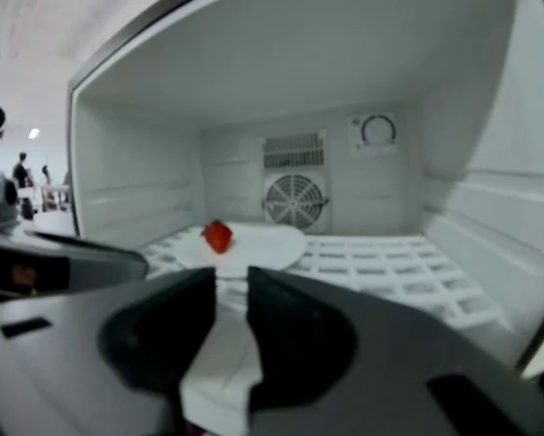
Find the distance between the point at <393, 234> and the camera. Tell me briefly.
Somewhere near 26 cm.
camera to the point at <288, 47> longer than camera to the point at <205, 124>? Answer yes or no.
no
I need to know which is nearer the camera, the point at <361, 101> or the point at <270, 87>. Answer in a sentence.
The point at <270, 87> sits closer.
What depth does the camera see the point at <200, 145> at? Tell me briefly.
Close to 30 cm.
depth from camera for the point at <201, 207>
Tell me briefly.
33 cm from the camera.
